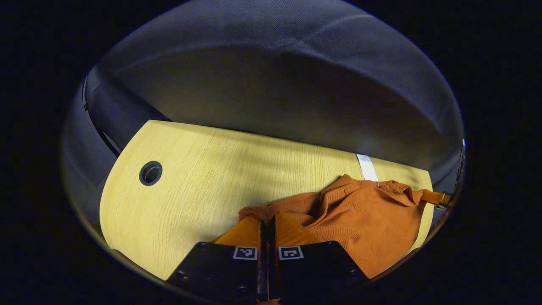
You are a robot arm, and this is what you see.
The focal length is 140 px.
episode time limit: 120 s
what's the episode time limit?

The episode time limit is 120 s.

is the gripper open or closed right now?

Looks closed or nearly closed

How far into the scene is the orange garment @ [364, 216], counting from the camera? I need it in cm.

The range from the camera to the orange garment @ [364, 216] is 16 cm.

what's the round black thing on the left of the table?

It looks like a cable grommet set into the tabletop.

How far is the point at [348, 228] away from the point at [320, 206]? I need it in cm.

The point at [320, 206] lies at a distance from the point at [348, 228] of about 6 cm.

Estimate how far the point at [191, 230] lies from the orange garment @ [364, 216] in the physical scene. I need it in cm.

The segment joining the orange garment @ [364, 216] and the point at [191, 230] has a length of 27 cm.

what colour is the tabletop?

Light yellow wood

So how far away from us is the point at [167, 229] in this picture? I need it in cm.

The point at [167, 229] lies at roughly 13 cm from the camera.

